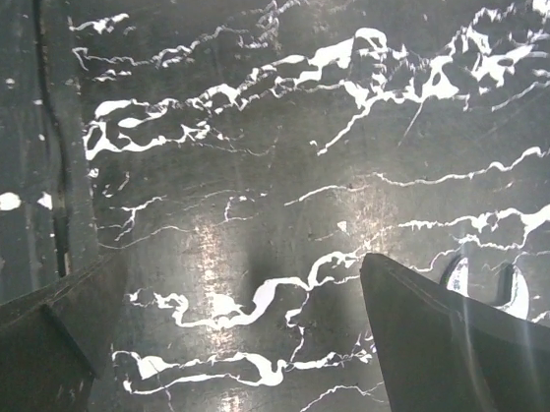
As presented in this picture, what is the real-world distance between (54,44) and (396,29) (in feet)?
0.799

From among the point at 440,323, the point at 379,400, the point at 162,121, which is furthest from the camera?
the point at 162,121

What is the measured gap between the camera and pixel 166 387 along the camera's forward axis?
267 millimetres

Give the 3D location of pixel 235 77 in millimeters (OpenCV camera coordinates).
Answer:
(-27, -87, 289)

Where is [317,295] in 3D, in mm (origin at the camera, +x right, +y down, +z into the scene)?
(26, 56, 267)

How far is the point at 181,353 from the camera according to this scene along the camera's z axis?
0.883 ft

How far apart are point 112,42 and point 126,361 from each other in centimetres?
22.2

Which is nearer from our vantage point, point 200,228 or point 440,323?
point 440,323

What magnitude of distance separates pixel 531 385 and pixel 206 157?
0.793 ft

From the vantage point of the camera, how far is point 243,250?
0.274m

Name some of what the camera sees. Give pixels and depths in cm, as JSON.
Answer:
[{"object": "silver wrench", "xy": [517, 291], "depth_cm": 25.7}]

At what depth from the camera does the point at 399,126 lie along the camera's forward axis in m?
0.276

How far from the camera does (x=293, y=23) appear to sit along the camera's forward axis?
0.952 feet

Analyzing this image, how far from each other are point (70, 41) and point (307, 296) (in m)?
0.249

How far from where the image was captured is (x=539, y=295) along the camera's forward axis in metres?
0.257

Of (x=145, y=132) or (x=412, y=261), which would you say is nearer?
(x=412, y=261)

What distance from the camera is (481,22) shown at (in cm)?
28.0

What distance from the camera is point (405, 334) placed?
0.112 meters
